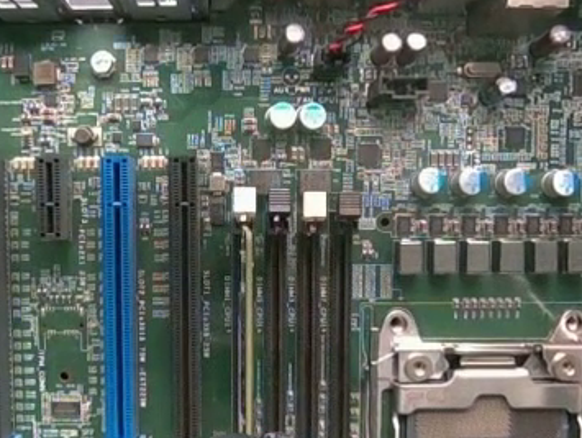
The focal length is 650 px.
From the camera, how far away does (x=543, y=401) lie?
0.690 ft

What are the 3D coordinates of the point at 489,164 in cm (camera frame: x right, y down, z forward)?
(6.2, -1.7, 21.4)

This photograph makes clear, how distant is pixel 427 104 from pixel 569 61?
0.047m

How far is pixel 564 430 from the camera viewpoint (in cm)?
21.5

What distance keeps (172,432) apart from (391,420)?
7.1 cm

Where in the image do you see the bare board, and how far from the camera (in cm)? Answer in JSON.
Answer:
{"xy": [72, 342], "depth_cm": 20.2}

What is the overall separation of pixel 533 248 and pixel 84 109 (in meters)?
0.148

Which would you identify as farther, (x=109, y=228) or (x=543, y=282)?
(x=543, y=282)

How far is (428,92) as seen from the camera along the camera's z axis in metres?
0.211

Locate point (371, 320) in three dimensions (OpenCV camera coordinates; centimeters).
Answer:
(2.5, 3.3, 21.1)

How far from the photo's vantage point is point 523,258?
0.210 meters

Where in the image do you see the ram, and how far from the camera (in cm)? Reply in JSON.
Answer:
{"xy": [246, 327], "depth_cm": 20.4}

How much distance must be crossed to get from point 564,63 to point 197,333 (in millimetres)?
145

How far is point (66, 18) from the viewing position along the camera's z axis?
0.651ft

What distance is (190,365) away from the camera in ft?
0.659

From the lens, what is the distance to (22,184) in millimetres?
200

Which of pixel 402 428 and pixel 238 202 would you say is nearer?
pixel 238 202

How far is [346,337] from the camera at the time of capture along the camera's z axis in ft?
0.685
